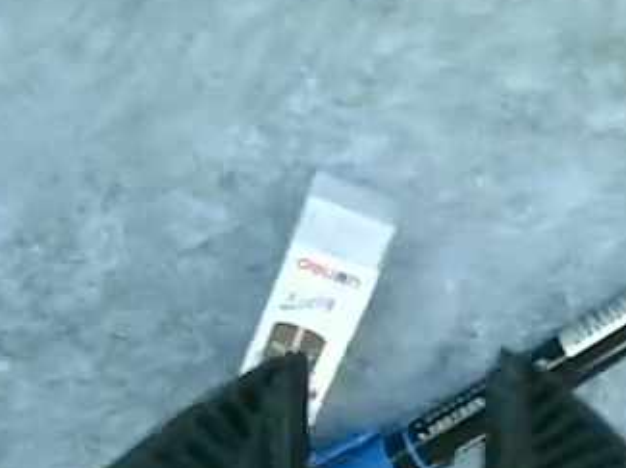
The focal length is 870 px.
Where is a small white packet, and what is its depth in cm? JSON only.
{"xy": [324, 287], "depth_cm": 15.6}
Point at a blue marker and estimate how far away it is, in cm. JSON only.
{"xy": [598, 318], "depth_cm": 16.0}
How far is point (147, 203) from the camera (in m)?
0.162
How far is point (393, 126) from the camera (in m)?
0.155
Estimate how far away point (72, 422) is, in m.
0.179
